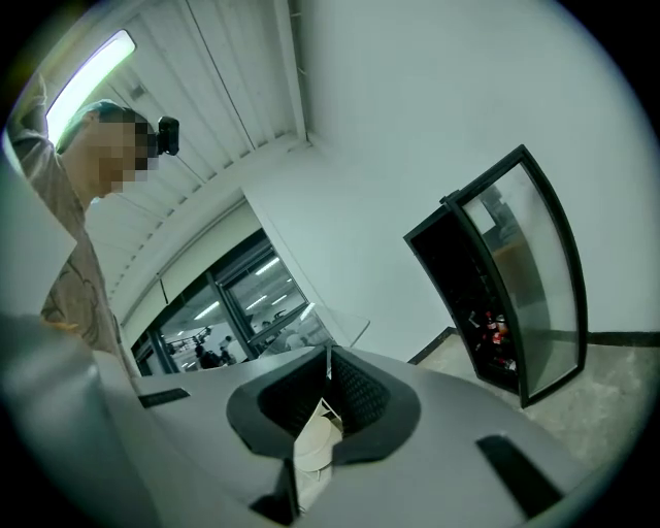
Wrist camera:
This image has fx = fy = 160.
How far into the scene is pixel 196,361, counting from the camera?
The range from the camera to pixel 196,361 is 1.524 meters.
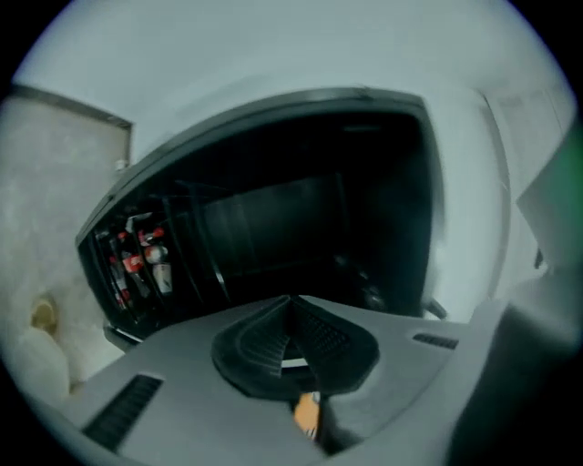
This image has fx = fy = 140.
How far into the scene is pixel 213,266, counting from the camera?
The range from the camera to pixel 213,266 is 0.473 meters.
